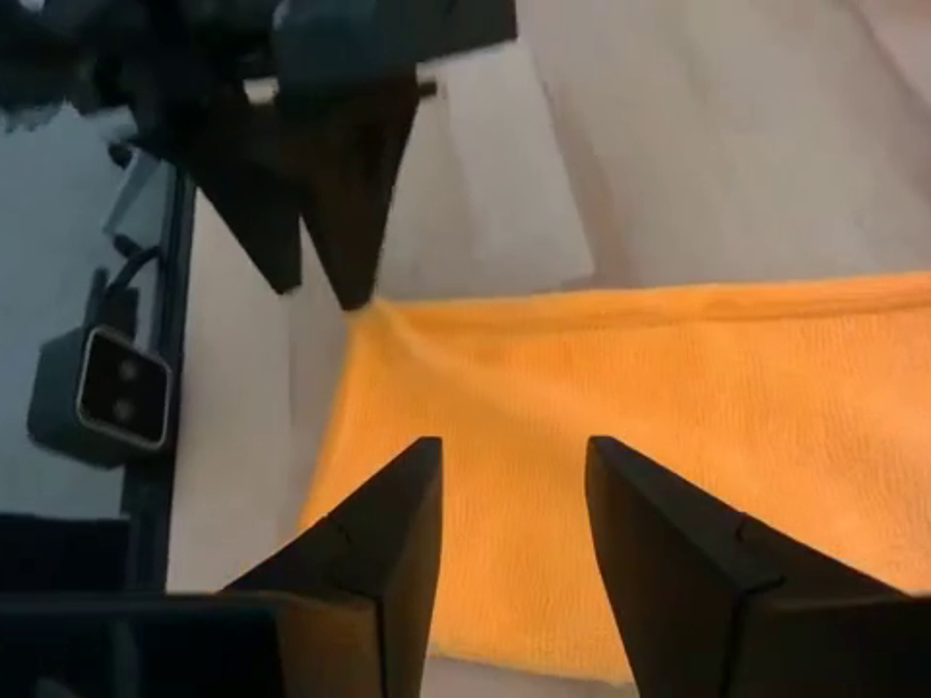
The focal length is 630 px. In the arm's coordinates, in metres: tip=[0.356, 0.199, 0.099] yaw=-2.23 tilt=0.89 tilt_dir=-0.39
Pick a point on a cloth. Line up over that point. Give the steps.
Cloth: pixel (509, 514)
Spot straight below the gripper: (601, 561)
Gap right in the picture: about -0.029 m
Gap up in the picture: about 0.017 m
Picture right, in the arm's axes = (cos(yaw), sin(yaw)) = (cos(-2.23), sin(-2.23)) = (-0.612, -0.790)
Picture up, in the arm's axes = (-sin(yaw), cos(yaw)) = (0.790, -0.612)
Move = gap right * picture right + gap up * picture up = -0.029 * (-0.612, -0.790) + 0.017 * (0.790, -0.612) = (0.031, 0.013) m
Target = tip + move = (0.356, 0.199) + (0.031, 0.013) = (0.387, 0.212) m
Length of the move = sqrt(0.031^2 + 0.013^2) = 0.034 m
Lined up before moving (within 0.02 m)? 0.034 >= 0.02, so no
